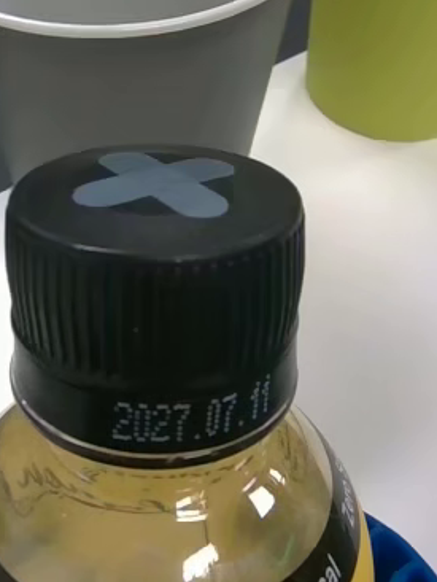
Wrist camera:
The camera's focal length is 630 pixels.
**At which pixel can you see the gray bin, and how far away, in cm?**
column 116, row 7, 44.2 cm

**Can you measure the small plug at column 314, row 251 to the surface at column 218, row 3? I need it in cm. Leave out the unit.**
no small plug visible

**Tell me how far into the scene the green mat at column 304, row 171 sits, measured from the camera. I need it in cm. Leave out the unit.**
no green mat in view

